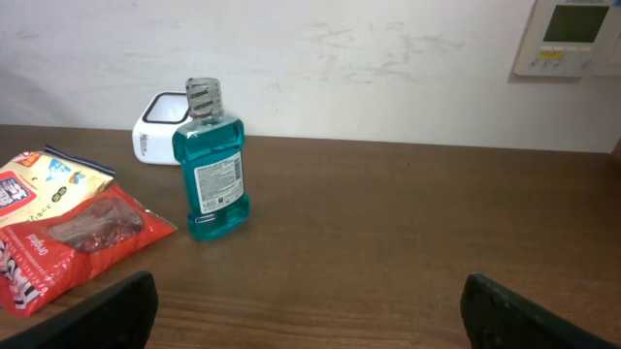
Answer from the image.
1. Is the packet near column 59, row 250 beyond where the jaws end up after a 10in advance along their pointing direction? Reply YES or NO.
NO
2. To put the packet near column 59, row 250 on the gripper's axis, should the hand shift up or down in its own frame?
down
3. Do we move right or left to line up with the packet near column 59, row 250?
left
